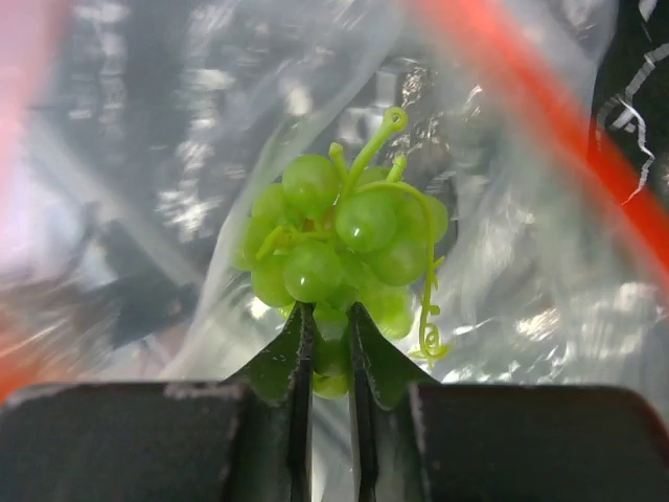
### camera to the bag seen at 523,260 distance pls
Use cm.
20.8

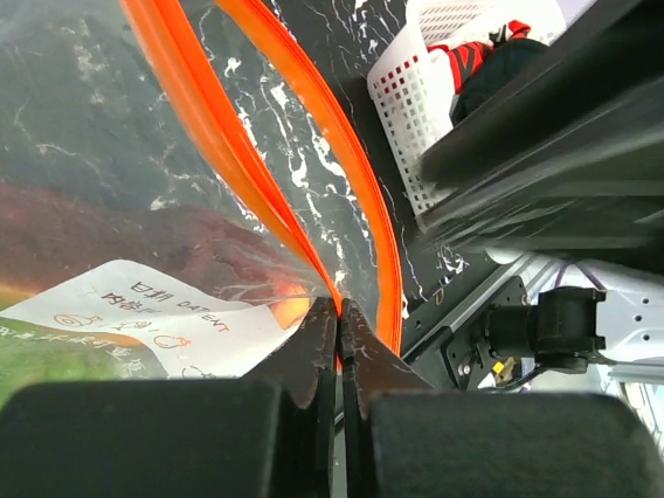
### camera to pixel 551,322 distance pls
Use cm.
47.7

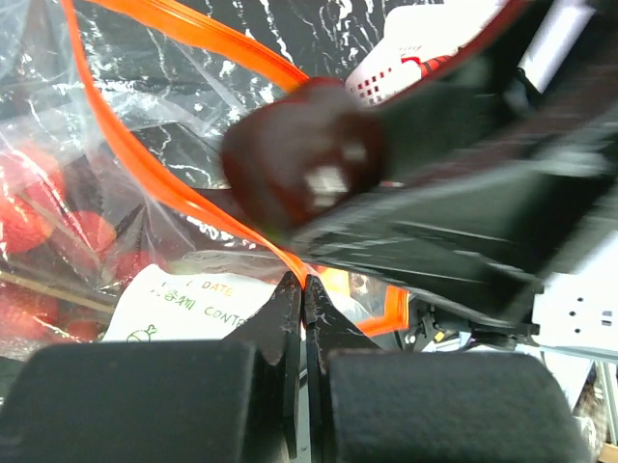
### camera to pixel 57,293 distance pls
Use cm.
25.0

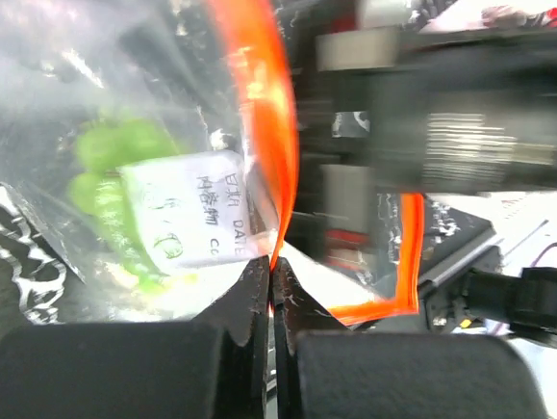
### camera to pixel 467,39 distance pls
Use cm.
11.8

